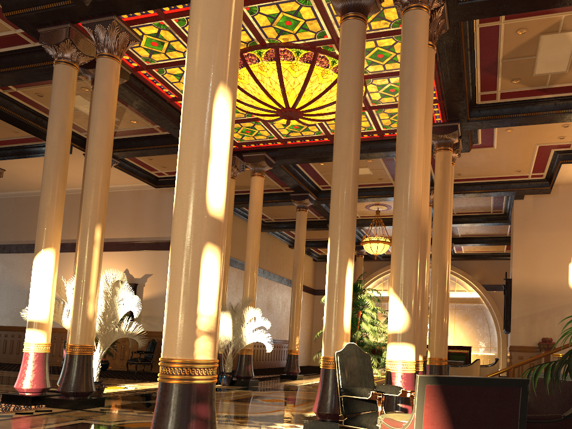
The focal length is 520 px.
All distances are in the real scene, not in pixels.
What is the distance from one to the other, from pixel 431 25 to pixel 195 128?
541 cm

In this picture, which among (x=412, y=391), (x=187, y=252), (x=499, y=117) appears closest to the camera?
(x=187, y=252)

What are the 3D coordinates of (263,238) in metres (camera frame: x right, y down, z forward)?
(-0.95, 1.08, 23.16)

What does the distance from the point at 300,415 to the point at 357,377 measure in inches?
125

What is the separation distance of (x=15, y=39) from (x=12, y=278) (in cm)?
1209

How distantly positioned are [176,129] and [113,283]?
4.74m

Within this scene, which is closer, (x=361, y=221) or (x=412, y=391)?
(x=412, y=391)

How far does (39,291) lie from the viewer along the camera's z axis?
814cm

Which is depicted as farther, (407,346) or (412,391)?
(407,346)

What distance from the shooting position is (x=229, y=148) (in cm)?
356

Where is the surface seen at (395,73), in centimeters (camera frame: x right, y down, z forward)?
(201, -259, 1011)

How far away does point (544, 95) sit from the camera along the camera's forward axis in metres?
10.5

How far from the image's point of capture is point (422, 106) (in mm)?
6691

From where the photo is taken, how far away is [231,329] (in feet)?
41.2

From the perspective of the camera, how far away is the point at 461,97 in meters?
10.2

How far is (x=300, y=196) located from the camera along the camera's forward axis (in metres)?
16.8

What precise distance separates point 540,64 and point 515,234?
759 cm

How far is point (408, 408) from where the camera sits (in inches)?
224

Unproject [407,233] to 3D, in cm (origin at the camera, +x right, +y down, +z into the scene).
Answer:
(147, 22, 626)

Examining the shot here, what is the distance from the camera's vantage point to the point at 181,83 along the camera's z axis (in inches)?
442

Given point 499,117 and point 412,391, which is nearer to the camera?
point 412,391

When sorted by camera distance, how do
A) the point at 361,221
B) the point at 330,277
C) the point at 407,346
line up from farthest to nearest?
the point at 361,221, the point at 330,277, the point at 407,346

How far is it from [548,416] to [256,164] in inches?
439
